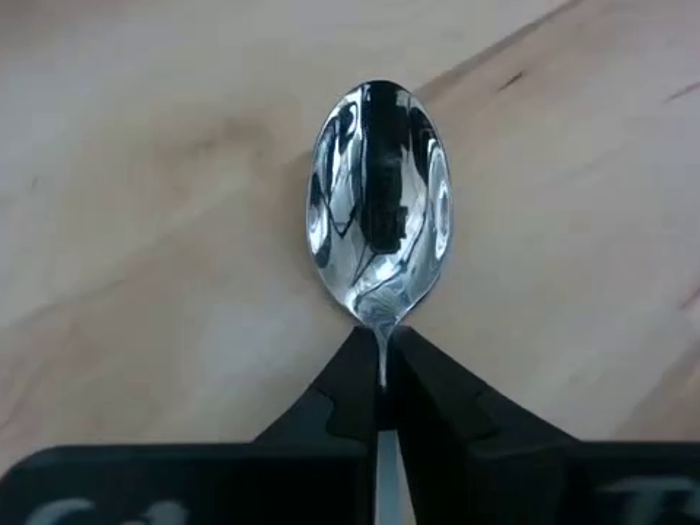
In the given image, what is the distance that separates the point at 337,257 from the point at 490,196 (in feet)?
0.17

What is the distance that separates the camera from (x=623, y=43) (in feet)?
0.50

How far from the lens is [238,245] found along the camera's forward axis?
118mm

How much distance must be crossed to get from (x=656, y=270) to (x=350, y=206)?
0.09 meters

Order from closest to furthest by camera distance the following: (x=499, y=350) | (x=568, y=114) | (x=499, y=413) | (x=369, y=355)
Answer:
1. (x=499, y=413)
2. (x=369, y=355)
3. (x=499, y=350)
4. (x=568, y=114)

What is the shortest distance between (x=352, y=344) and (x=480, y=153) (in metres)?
0.07

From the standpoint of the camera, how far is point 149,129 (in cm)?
12.3

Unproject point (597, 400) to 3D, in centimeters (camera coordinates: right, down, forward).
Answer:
(6.2, 3.5, 11.9)

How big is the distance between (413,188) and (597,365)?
0.219 feet

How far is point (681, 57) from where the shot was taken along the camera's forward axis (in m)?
0.15

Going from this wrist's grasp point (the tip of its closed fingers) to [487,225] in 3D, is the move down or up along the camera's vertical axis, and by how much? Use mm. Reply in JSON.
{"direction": "up", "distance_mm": 30}

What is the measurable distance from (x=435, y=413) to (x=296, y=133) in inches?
3.42

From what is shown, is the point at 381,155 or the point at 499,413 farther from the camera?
the point at 381,155

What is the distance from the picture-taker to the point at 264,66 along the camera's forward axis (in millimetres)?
133

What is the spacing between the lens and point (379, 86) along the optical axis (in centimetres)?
10.9

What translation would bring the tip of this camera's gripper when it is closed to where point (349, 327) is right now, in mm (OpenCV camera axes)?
(-8, -4, 7)

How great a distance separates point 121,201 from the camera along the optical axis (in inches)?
4.62

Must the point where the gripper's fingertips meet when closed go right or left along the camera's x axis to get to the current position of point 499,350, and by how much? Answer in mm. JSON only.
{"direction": "right", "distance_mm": 30}

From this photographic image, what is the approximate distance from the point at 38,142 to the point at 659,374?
0.17 meters

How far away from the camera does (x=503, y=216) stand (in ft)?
0.43

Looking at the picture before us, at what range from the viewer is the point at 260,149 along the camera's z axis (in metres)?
0.13

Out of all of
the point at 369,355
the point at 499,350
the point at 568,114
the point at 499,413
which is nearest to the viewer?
the point at 499,413

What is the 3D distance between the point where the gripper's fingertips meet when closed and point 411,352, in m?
0.02

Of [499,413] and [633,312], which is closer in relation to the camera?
[499,413]

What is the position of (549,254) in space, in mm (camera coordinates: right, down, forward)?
(54, -2, 128)

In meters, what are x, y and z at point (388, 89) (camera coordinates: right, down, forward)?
(0.009, -0.040, 0.109)

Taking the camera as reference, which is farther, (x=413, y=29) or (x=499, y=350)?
(x=413, y=29)
